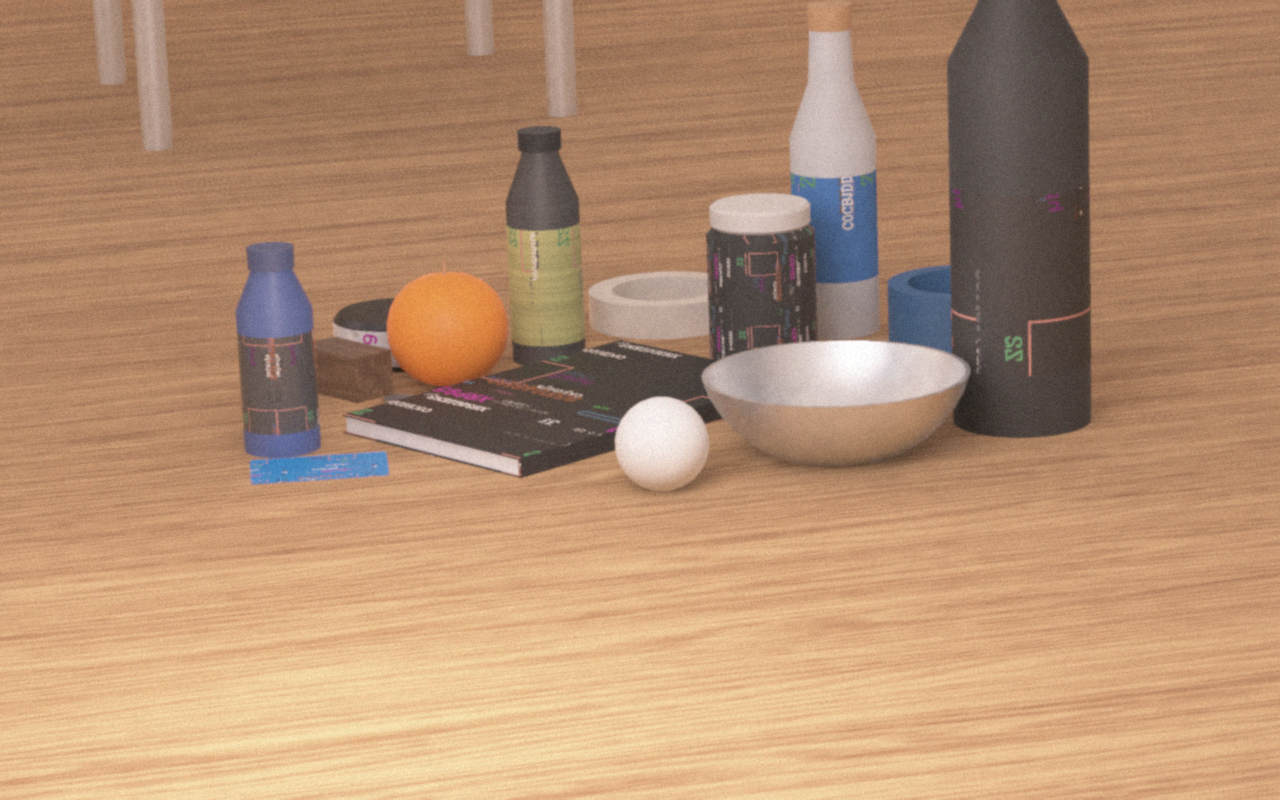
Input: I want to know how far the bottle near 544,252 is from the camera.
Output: 2.53 m.
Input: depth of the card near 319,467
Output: 2.33 m.
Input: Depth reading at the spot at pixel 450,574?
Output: 2.10 m.
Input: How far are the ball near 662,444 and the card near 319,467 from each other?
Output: 0.24 m.
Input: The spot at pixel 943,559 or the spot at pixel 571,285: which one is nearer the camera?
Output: The spot at pixel 943,559.
